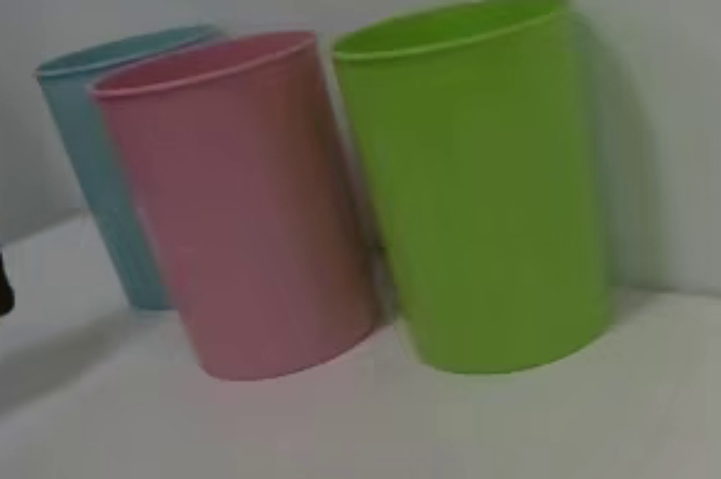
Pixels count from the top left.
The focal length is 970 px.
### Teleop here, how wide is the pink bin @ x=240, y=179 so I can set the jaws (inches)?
5

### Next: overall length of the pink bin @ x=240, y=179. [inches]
10

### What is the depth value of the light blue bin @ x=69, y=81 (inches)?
31

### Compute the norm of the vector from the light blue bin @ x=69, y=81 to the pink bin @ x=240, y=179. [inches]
11

